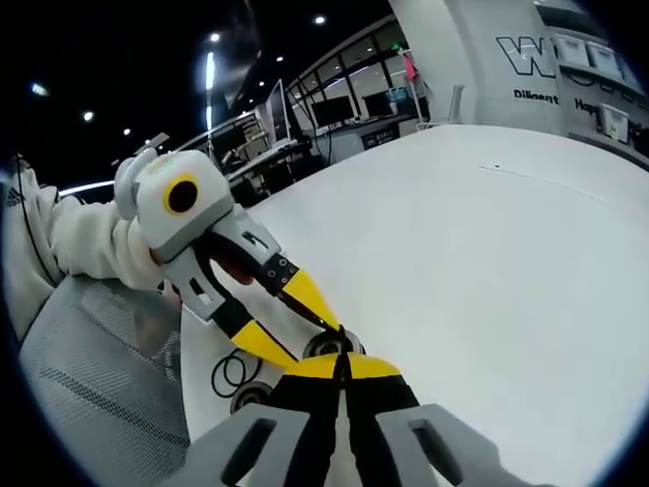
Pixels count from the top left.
Judge whether the point at (290, 372) lies more than 5 cm away from the camera.
[1] Yes
[2] No
Answer:
1
Judge whether the point at (481, 151) lies more than 72 cm away from the camera.
[1] No
[2] Yes
Answer:
1
Judge whether the point at (456, 164) lies more than 20 cm away from the camera.
[1] Yes
[2] No
Answer:
1
